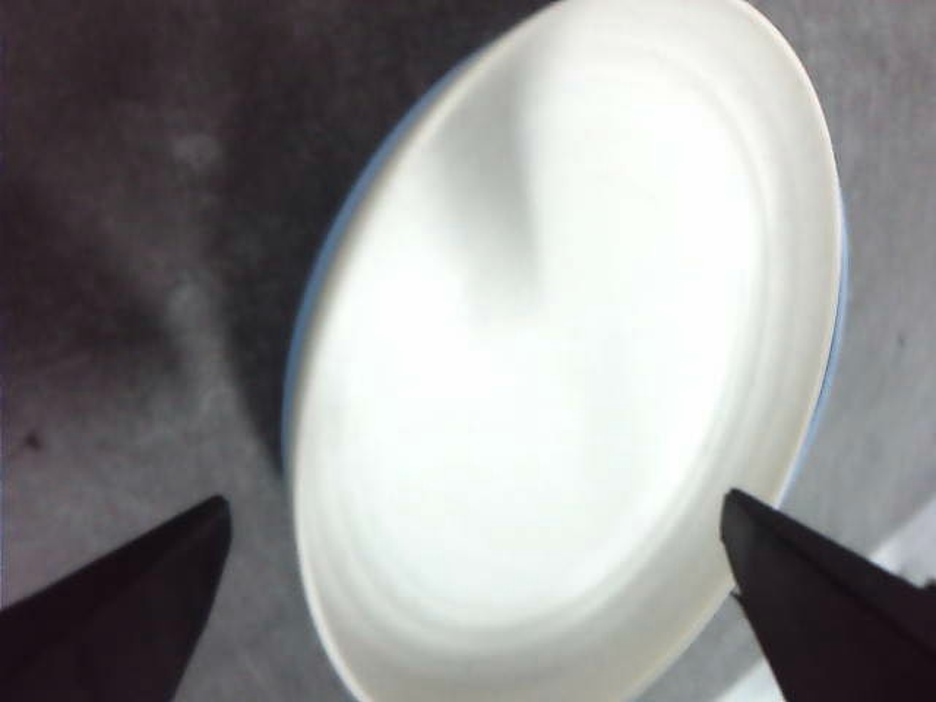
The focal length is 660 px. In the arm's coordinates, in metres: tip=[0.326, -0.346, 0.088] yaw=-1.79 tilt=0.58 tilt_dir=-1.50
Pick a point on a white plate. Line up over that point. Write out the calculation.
White plate: pixel (571, 366)
Spot straight below the gripper: (378, 439)
Offset right in the picture ≈ 0.062 m
Offset up in the picture ≈ 0.010 m
Picture right, in the arm's axes = (cos(yaw), sin(yaw)) = (cos(-1.79), sin(-1.79)) = (-0.217, -0.976)
Picture up, in the arm's axes = (-sin(yaw), cos(yaw)) = (0.976, -0.217)
Move = offset right · picture right + offset up · picture up = 0.062 · (-0.217, -0.976) + 0.010 · (0.976, -0.217) = (-0.004, -0.063) m
New position = tip + move = (0.326, -0.346) + (-0.004, -0.063) = (0.322, -0.409) m
Length of the move = √((-0.004)² + (-0.063)²) = 0.063 m
Lined up before moving (within 0.02 m)? 0.063 ≥ 0.02, so no
